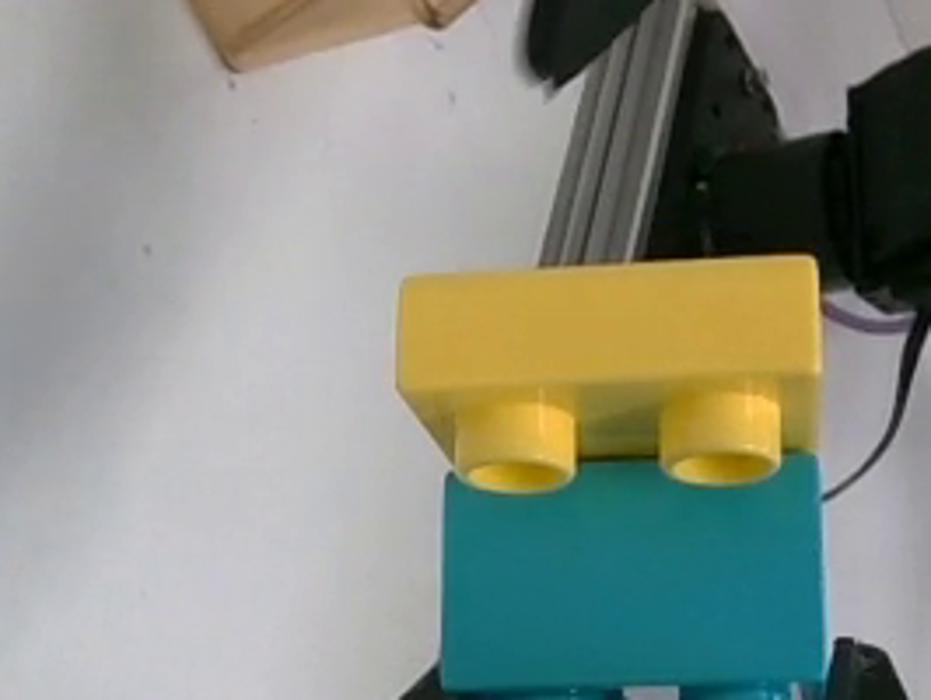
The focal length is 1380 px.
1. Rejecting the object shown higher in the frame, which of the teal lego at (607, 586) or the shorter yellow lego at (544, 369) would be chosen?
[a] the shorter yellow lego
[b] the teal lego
b
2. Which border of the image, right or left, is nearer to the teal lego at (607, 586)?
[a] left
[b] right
b
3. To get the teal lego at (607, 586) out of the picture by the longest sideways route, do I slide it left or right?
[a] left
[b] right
a
